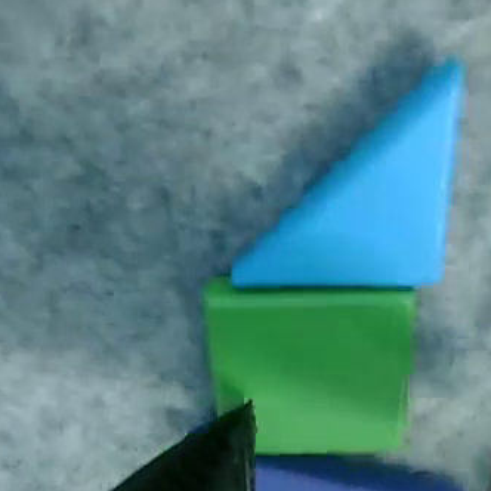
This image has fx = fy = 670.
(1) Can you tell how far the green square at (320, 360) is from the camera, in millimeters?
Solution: The depth is 117mm.
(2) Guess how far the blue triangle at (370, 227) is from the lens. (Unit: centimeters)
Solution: Close to 10.4cm.
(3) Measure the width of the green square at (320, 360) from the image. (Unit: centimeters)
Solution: I'd put it at 3.5cm.
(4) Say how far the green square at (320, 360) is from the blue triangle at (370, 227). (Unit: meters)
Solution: I get 0.026m.
